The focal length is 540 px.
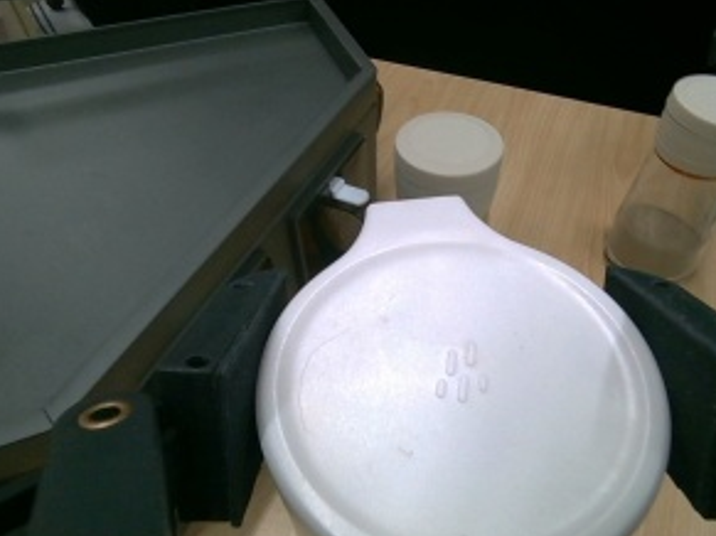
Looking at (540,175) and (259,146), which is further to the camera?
(540,175)

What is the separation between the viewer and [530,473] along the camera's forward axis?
0.241ft

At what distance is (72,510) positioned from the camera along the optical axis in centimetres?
5.5

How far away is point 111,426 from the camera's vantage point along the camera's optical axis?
2.68 inches

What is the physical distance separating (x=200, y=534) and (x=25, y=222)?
203mm

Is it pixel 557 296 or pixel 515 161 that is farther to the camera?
pixel 515 161

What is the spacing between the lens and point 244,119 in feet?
1.215

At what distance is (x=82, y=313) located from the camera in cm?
25.6

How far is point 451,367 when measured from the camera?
8.4 cm

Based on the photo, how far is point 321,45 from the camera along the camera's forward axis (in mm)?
444

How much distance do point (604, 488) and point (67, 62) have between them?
47.0 cm

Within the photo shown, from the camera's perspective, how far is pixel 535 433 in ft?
0.252

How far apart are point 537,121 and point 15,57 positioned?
516 millimetres

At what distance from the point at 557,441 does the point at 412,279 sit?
0.118 ft

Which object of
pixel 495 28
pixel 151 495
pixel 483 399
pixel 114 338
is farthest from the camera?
pixel 495 28

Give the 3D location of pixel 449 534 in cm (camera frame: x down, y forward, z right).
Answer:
(3.5, 6.9, 1.2)

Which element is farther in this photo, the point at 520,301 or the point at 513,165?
the point at 513,165

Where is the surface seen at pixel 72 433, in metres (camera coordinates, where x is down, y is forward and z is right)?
(0.020, 0.067, -0.035)

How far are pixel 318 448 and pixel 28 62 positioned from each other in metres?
0.451

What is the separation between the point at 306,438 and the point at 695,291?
18.43 inches

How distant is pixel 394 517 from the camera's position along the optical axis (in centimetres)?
7.0

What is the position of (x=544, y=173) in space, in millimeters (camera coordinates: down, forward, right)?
(-101, 558, 199)

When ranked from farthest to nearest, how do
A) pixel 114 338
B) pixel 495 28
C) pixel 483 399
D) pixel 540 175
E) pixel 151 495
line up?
1. pixel 495 28
2. pixel 540 175
3. pixel 114 338
4. pixel 483 399
5. pixel 151 495
